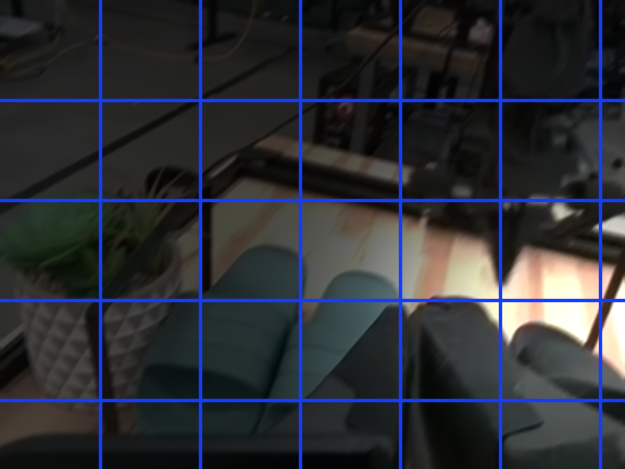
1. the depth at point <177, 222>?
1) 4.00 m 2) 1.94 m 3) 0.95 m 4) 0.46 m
4) 0.46 m
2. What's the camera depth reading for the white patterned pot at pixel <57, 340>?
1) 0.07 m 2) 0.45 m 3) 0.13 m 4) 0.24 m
2) 0.45 m
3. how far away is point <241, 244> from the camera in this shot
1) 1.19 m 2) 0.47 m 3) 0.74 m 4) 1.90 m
3) 0.74 m
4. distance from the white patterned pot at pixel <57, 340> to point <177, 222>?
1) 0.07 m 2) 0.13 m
2) 0.13 m
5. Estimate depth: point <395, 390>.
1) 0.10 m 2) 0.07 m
2) 0.07 m
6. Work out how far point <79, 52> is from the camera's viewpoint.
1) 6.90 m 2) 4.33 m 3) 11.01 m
2) 4.33 m
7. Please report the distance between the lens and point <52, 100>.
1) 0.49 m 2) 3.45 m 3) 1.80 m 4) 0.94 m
2) 3.45 m
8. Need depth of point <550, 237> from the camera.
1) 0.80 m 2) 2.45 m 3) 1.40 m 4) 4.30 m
1) 0.80 m
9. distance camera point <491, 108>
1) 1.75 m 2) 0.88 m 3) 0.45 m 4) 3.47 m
3) 0.45 m
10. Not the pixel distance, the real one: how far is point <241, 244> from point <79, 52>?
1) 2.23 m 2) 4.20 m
2) 4.20 m
